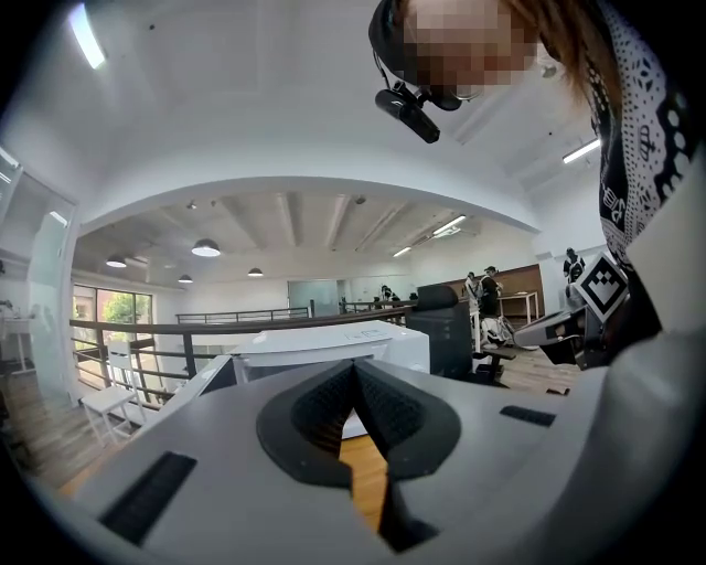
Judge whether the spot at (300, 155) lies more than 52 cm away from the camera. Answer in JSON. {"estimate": true}
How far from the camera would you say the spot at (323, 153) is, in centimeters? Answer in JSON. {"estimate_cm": 131.0}
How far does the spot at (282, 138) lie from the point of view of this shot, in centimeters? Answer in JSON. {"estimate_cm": 123.3}
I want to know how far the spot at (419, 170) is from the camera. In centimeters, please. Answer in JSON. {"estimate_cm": 158.4}
